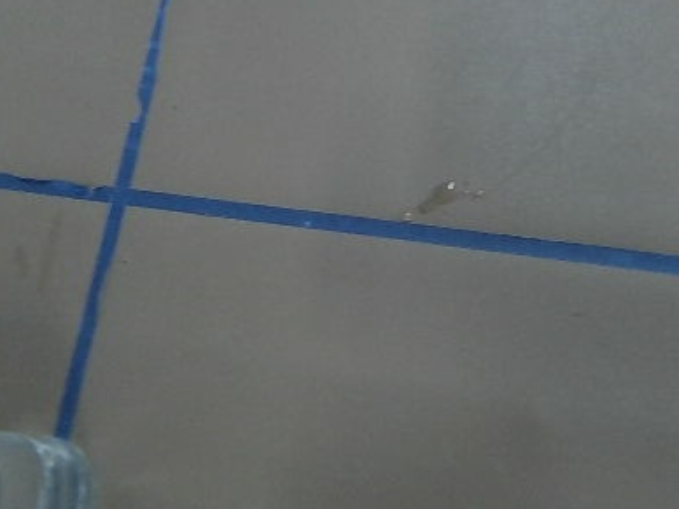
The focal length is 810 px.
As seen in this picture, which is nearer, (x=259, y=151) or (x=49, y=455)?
(x=49, y=455)

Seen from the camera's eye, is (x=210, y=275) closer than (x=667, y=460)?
No

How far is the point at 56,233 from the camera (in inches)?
18.79

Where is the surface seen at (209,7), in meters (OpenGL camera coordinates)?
(-0.078, 0.149, -0.493)

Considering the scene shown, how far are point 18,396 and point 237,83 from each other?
8.51 inches

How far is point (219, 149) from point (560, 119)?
193 millimetres

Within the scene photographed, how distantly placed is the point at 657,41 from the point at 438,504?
274 mm

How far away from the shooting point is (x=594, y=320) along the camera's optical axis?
0.41 meters

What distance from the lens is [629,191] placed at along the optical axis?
42.0 centimetres

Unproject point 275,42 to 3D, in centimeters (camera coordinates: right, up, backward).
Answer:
(-3.7, 12.5, -47.9)

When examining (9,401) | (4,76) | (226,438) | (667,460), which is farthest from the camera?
(4,76)

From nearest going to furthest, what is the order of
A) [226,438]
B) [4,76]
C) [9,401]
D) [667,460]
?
[667,460] → [226,438] → [9,401] → [4,76]

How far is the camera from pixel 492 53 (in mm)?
452

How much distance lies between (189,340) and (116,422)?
2.32 inches

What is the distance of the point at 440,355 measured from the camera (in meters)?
0.42

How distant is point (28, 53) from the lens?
51.0cm

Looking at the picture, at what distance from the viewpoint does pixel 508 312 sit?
418 mm

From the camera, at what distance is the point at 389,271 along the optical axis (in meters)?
0.43

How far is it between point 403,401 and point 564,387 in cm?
8.2

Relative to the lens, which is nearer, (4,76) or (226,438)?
(226,438)

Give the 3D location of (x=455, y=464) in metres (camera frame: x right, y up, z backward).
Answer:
(0.059, -0.106, -0.405)

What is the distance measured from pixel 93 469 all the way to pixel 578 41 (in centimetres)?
35.3

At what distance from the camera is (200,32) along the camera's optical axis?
490mm
